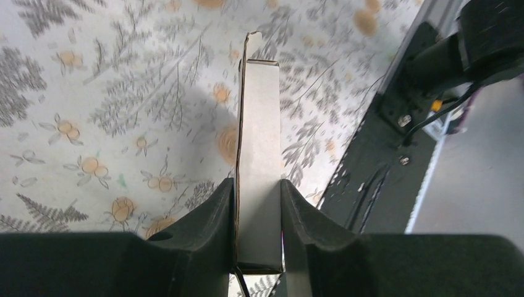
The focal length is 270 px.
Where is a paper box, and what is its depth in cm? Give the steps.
Pixel: (259, 159)
Edge pixels: (236, 153), (280, 153)
Size in the image = 280 - 236 = 44 px
Actual size ≈ 2.4 cm
Depth = focal length · actual size / size in the image = 270 · 2.4 / 44 = 14.7 cm
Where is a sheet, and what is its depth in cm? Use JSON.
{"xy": [118, 67], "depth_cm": 23.8}
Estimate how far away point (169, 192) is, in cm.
23.5
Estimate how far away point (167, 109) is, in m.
0.248
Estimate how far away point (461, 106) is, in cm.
41.0
